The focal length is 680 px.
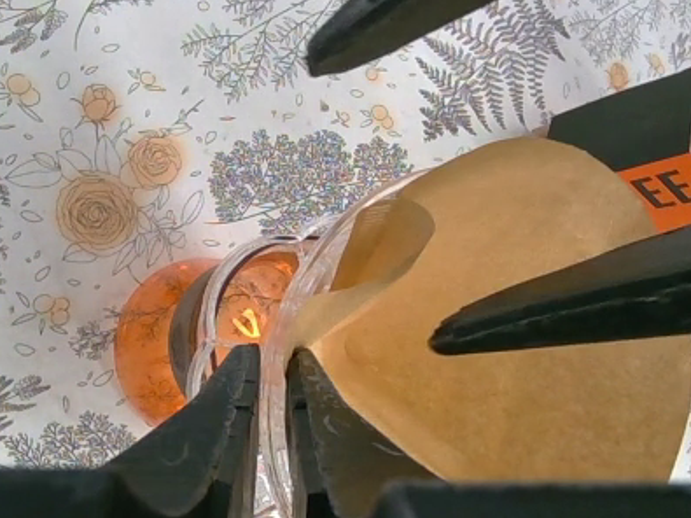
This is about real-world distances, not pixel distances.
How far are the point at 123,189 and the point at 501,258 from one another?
0.239 m

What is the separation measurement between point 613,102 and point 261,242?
21.6cm

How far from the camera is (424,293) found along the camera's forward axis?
0.145 metres

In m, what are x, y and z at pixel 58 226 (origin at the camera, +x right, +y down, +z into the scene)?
(-0.138, -0.016, 0.317)

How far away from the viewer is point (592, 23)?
515 millimetres

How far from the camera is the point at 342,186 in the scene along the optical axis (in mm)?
395

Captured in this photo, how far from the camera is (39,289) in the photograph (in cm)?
30.8

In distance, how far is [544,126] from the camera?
0.477 m

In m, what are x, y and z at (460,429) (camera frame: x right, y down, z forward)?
(0.024, 0.036, 0.146)

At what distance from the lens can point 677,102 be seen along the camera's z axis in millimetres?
360

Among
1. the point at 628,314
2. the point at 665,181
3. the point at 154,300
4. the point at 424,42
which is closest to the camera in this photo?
the point at 628,314

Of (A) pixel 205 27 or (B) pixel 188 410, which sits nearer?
(B) pixel 188 410

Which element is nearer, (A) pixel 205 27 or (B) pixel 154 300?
(B) pixel 154 300

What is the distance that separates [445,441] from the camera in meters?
0.145

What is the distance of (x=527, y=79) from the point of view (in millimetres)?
477

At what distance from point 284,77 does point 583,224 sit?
0.877ft

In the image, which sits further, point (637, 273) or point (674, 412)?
point (674, 412)

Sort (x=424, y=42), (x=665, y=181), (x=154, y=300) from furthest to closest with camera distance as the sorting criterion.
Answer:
(x=424, y=42), (x=665, y=181), (x=154, y=300)

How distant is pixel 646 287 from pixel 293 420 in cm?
5.5

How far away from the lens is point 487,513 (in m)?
0.036

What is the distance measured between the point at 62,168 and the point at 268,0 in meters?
0.156

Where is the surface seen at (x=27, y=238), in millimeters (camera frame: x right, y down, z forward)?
(-150, -10, 309)
